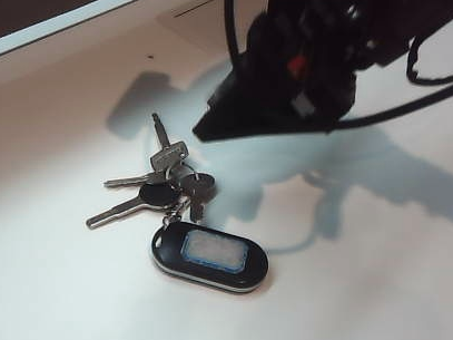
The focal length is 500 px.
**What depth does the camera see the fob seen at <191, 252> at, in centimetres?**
Looks like 29.3 cm.

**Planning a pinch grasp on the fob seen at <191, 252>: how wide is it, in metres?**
Approximately 0.033 m.

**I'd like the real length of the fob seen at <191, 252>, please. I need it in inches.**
Roughly 2.7 in at its longest.

